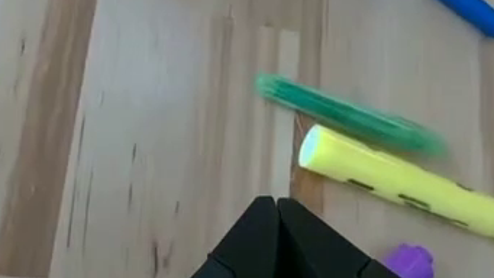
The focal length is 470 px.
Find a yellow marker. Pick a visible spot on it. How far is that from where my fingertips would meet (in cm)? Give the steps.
Where the fingertips would meet: at (283, 224), depth ≈ 11.0 cm
Yellow marker: at (333, 154), depth ≈ 18.3 cm
Ahead = object depth − fingertip depth = 18.3 − 11.0 = 7.3 cm
Right of the fingertips ≈ 2.6 cm
Down from the fingertips ≈ -1.5 cm
Total distance = √(ahead² + right² + down²) = √(7.3² + 2.6² + (-1.5)²) = 7.9 cm
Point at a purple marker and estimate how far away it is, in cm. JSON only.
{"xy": [407, 261], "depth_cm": 18.4}
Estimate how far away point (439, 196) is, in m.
0.19
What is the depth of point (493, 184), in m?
0.22
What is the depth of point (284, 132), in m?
0.20
